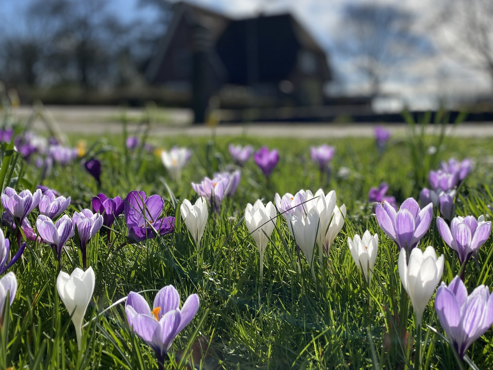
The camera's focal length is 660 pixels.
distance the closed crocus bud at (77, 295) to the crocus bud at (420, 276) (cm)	24.0
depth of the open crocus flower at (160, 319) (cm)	45.4
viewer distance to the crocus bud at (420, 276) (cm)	46.2
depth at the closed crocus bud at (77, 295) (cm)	46.3
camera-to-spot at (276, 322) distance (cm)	54.4
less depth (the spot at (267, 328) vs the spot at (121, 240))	spot at (267, 328)
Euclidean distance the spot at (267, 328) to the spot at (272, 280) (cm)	7.3
